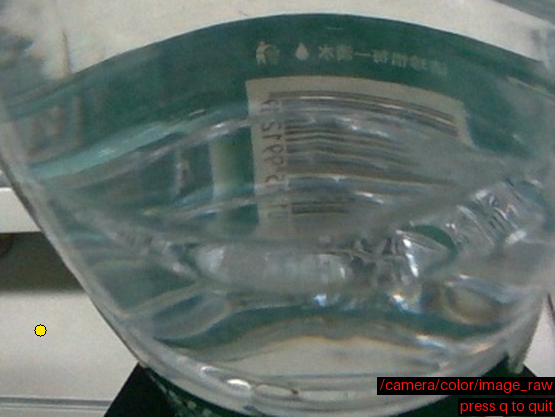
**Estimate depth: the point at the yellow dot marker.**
Its depth is about 0.582 m.

